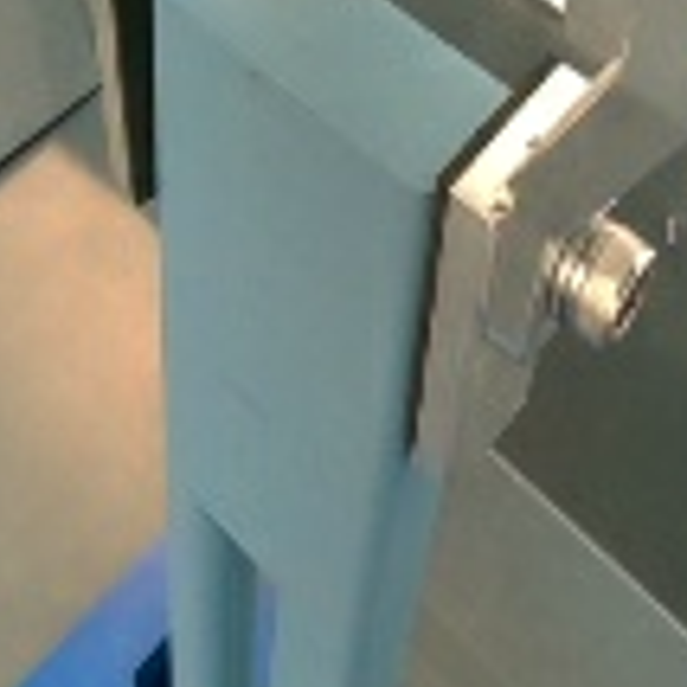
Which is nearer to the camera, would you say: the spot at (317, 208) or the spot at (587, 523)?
Pretty sure it's the spot at (317, 208).
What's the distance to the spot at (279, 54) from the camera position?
It's 12cm away.
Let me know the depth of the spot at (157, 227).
I'd say 55cm.
